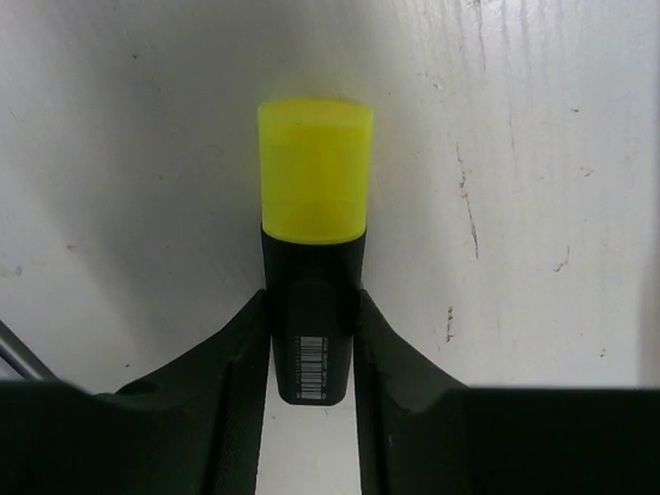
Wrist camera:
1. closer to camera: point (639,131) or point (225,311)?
Point (639,131)
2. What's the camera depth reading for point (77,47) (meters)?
Approx. 0.106 m
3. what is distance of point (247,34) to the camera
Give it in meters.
Approx. 0.104 m
